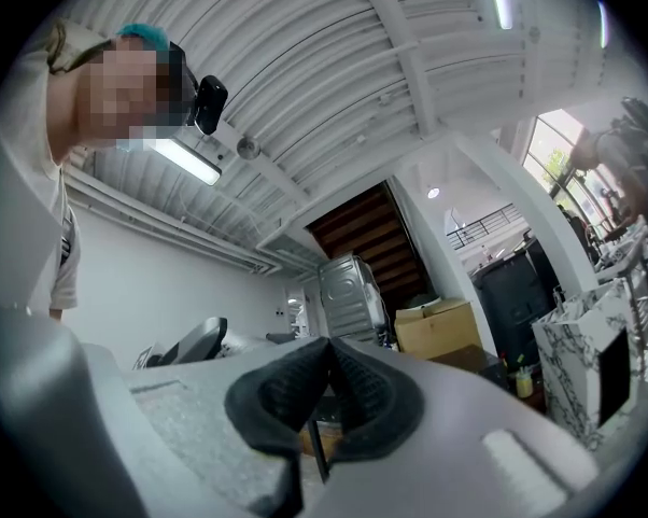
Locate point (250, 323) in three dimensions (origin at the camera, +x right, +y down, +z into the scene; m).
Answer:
(-1.235, 1.075, 2.494)

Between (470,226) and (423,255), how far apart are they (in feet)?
19.409

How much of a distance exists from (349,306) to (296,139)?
1834mm

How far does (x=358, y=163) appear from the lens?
177.4 centimetres

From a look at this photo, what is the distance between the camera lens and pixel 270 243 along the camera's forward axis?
273.8 cm

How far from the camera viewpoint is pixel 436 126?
4.233 ft

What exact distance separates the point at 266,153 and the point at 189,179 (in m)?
0.989

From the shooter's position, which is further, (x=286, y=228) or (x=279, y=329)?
(x=279, y=329)

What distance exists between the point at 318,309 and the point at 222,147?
3.439 meters

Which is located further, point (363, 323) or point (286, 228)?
point (286, 228)

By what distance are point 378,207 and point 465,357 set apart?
2.064m

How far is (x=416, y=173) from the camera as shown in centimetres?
535.8

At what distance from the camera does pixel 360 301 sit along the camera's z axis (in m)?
1.579

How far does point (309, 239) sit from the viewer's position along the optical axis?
103.29 inches

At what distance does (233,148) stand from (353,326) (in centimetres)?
207.0

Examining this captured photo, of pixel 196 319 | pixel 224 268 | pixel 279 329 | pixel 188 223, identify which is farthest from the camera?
pixel 279 329

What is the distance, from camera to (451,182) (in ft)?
19.033

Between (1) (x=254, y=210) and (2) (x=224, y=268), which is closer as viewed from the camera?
(1) (x=254, y=210)

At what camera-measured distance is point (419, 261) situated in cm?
295.6

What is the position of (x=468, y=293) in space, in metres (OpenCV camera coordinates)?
(1.143, 0.275, 1.007)

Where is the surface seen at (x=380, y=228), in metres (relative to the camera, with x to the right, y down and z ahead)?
(0.869, -0.466, 2.394)

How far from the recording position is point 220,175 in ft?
4.200

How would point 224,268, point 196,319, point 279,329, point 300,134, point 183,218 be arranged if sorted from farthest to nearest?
1. point 279,329
2. point 224,268
3. point 196,319
4. point 183,218
5. point 300,134
